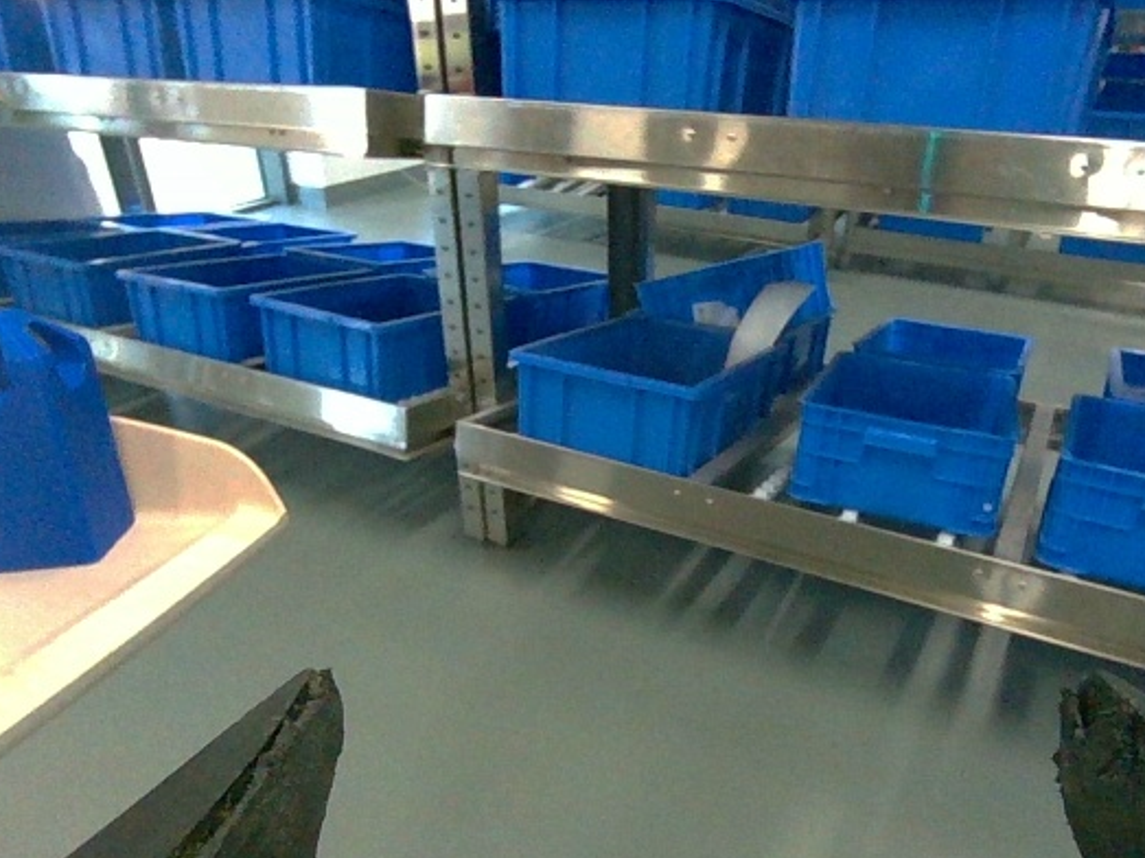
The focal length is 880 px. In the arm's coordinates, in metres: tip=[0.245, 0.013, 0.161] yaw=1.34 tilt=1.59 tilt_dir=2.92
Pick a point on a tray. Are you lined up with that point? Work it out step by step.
Tray: at (49, 638)
Where the gripper would land if lowered straight down: below the picture
Error right in the picture ≈ -0.187 m
Error up in the picture ≈ 0.134 m
Picture right, in the arm's axes = (cos(yaw), sin(yaw)) = (cos(1.34), sin(1.34)) = (0.229, 0.973)
Picture up, in the arm's axes = (-sin(yaw), cos(yaw)) = (-0.973, 0.229)
Move = error right × picture right + error up × picture up = -0.187 × (0.229, 0.973) + 0.134 × (-0.973, 0.229) = (-0.173, -0.151) m
Target = tip + move = (0.245, 0.013) + (-0.173, -0.151) = (0.072, -0.138) m
Distance to move = √((-0.173)² + (-0.151)²) = 0.230 m
Lined up (within 0.02 m)? 0.230 ≥ 0.02, so no
